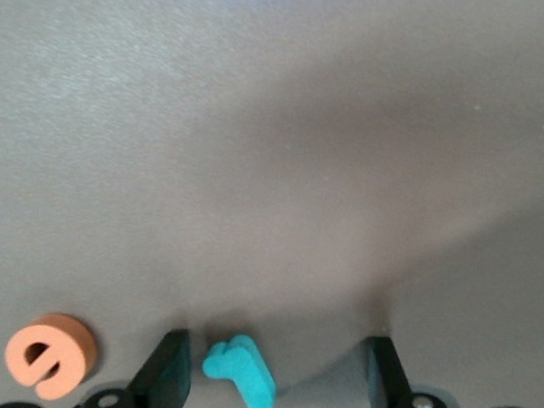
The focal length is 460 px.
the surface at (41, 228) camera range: 6.0in.
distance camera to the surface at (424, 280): 5.6in.
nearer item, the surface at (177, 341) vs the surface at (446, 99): The surface at (446, 99).
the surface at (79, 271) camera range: 6.1in.
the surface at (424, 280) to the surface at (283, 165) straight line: 2.3in.
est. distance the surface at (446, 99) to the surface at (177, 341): 4.4in.
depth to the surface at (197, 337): 6.2in.
